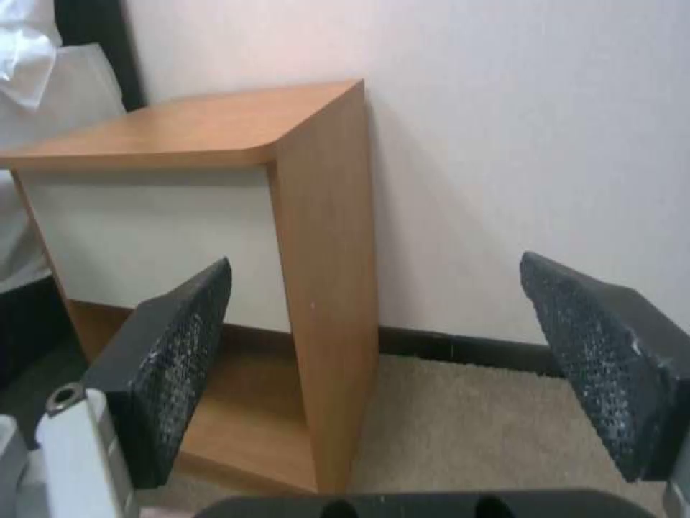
From the camera's point of view, is the table at (323, 288) more than 0.23 meters away? Yes or no?
Answer:
Yes.
Pixel (586, 323) and pixel (640, 128): which of them is farther from the lens?
Answer:
Pixel (640, 128).
Depth-wise, which is further back, pixel (29, 422) or pixel (19, 122)?
Answer:
Pixel (29, 422).
closer one? pixel (594, 385) / pixel (522, 450)
Answer:
Pixel (594, 385).
Give me the depth of pixel (425, 156).
Answer:
Roughly 0.623 meters.
How far is the table at (323, 288) located from pixel (425, 156)?
Answer:
Roughly 0.291 meters.
